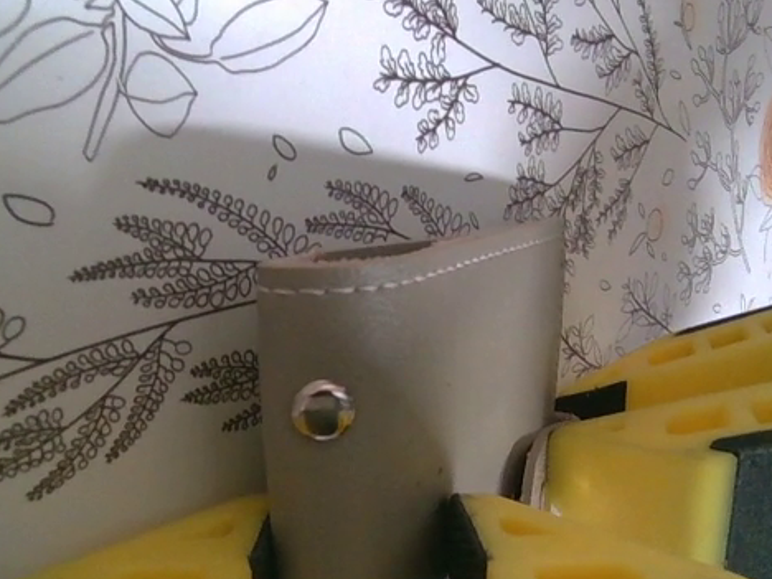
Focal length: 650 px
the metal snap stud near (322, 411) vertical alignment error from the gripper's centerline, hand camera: Up 2.8 cm
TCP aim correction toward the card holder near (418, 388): Right 0.6 cm, then up 2.6 cm
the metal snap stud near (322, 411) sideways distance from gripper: Left 0.6 cm
